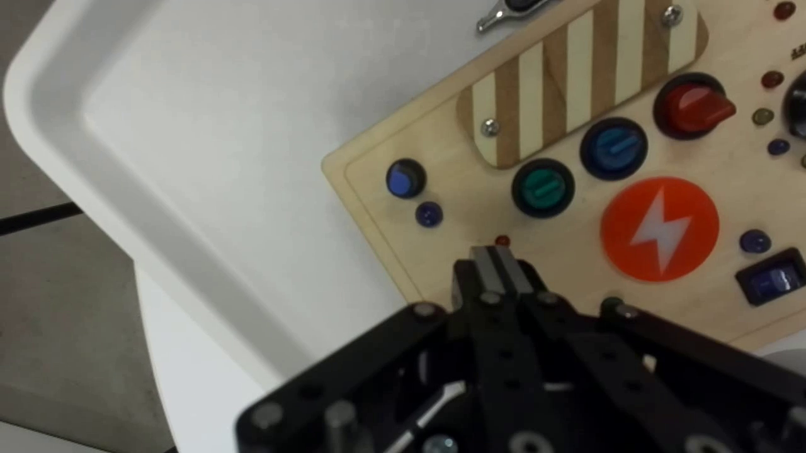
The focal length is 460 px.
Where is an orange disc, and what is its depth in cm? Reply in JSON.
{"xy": [684, 242], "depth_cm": 16.6}
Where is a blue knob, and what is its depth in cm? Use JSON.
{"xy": [400, 181], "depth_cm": 16.5}
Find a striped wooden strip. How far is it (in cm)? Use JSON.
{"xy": [553, 87], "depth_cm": 15.9}
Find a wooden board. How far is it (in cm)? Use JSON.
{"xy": [469, 189], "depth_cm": 17.6}
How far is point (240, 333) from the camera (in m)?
0.221
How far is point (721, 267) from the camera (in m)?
0.168
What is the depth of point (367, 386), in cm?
9.5
